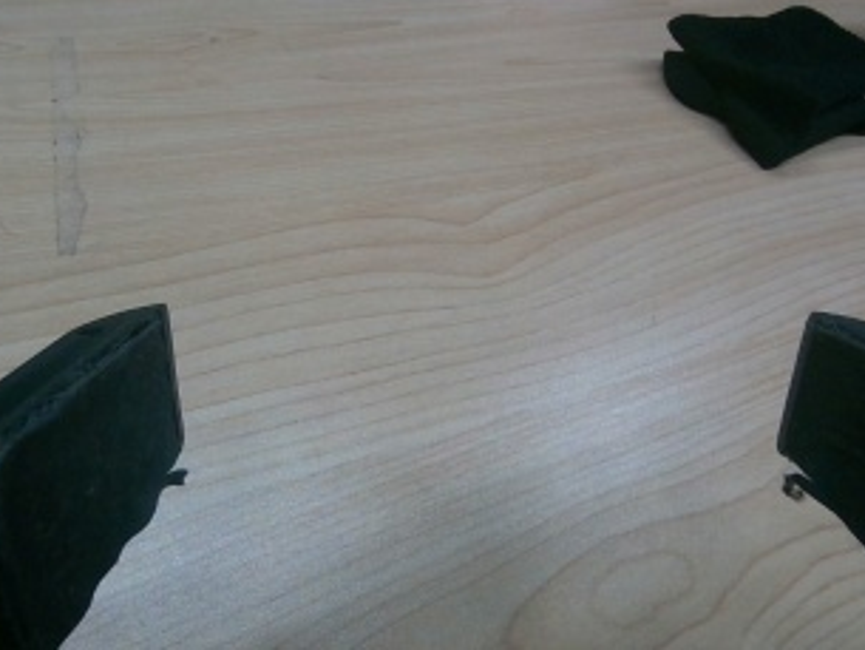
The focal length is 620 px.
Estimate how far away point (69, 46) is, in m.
0.268
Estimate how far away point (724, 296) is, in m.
0.192
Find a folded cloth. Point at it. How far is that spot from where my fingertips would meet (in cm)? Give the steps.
Where the fingertips would meet: at (475, 350), depth ≈ 11.4 cm
Folded cloth: at (787, 80), depth ≈ 25.1 cm
Forward = object depth - fingertip depth = 25.1 - 11.4 = 13.7 cm
Right of the fingertips ≈ 14.0 cm
Down from the fingertips ≈ -10.2 cm
Straight-line distance = √(forward² + right² + down²) = √(13.7² + 14.0² + (-10.2)²) = 22.1 cm
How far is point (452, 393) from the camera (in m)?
0.158
